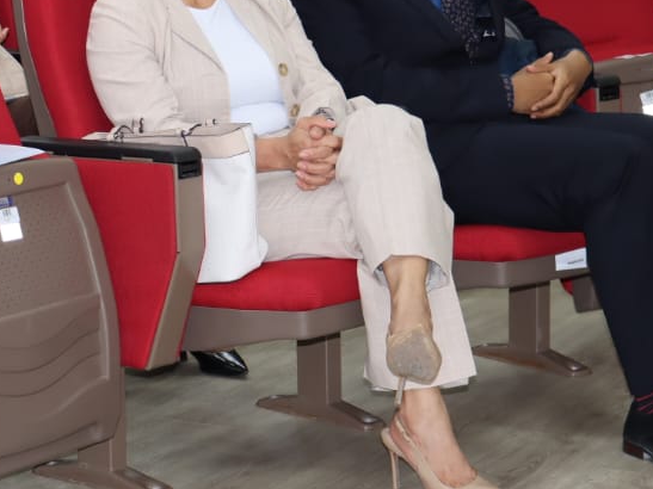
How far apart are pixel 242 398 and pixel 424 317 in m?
0.79

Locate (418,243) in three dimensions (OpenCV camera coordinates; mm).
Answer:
(153, -1, 3032)

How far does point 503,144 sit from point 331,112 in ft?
1.06

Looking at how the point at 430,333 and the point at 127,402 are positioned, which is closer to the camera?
the point at 430,333

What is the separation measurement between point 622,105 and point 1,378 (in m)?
1.52

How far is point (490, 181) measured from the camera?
10.8ft

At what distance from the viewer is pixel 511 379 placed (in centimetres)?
380

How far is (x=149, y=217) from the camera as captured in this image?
9.95ft

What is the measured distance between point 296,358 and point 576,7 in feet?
3.20

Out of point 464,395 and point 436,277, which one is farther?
point 464,395

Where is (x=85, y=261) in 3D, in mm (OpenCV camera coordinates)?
(-400, 29, 2990)

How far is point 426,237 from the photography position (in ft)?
10.0

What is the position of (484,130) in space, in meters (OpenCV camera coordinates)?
(0.29, -0.21, 3.39)

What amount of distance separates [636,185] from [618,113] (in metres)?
0.36

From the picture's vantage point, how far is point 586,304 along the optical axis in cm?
393

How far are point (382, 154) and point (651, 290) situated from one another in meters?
0.53

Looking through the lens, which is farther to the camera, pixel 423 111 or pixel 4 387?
pixel 423 111

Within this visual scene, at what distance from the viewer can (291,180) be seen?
10.6ft

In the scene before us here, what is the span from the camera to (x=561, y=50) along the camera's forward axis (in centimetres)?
361

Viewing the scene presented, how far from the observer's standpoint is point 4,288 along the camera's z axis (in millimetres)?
2876

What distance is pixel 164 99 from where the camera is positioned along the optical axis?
3186 mm
